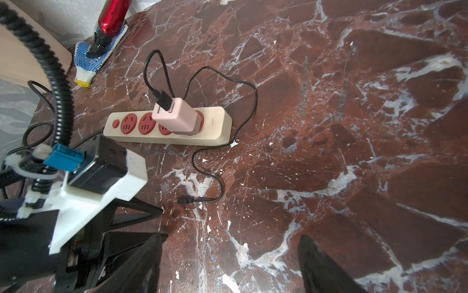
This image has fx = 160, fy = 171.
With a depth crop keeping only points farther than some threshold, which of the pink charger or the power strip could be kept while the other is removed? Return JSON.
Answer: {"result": "the power strip"}
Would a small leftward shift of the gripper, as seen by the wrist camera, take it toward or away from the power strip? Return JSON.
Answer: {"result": "toward"}
